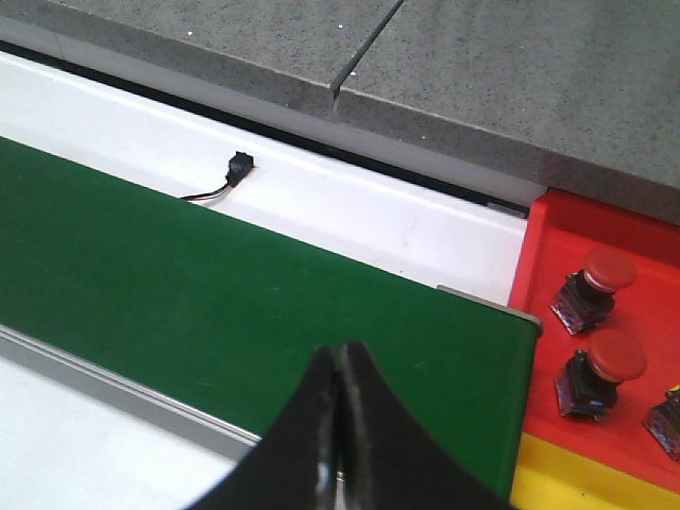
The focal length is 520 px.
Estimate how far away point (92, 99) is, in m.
0.617
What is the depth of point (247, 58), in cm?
52.2
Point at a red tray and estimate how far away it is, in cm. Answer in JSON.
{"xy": [567, 223], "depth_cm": 51.0}
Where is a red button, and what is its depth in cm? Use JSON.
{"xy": [617, 356], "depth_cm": 34.7}
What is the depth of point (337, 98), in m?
0.511
